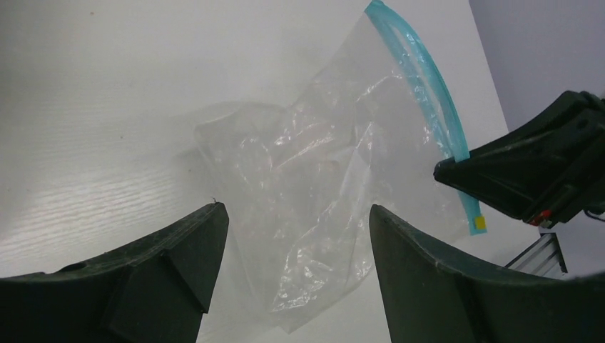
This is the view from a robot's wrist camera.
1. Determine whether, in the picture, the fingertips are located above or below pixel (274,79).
Below.
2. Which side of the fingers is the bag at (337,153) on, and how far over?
44 millimeters right.
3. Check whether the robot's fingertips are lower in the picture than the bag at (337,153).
Yes.
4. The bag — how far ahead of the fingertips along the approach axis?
207 millimeters.
